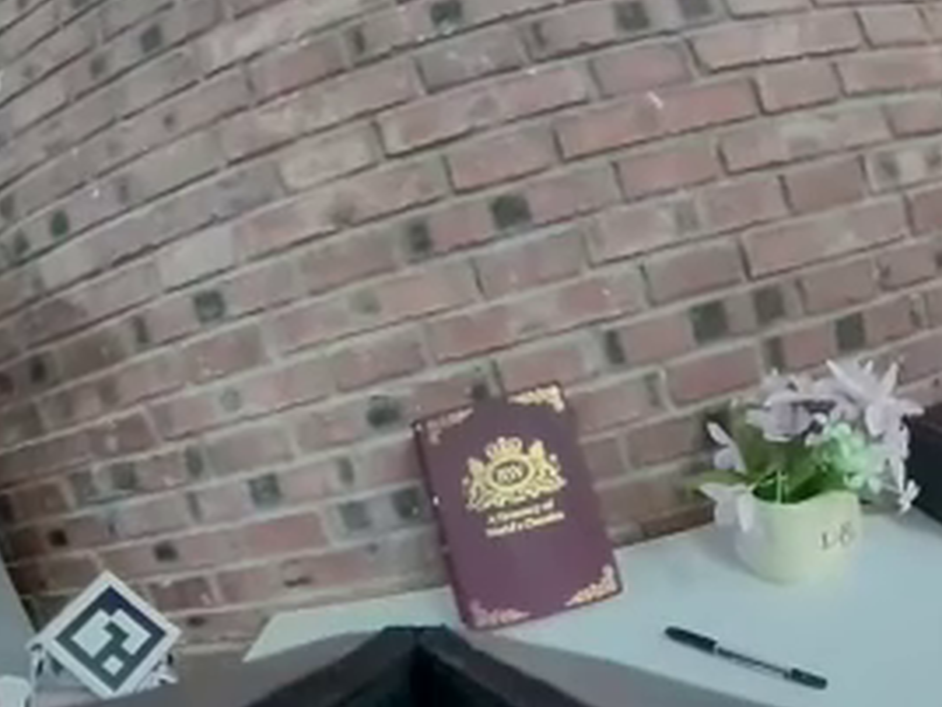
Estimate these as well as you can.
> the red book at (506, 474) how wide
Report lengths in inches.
6.1 inches
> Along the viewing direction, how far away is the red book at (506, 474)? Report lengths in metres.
0.514 metres
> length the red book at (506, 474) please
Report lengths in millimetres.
217 millimetres
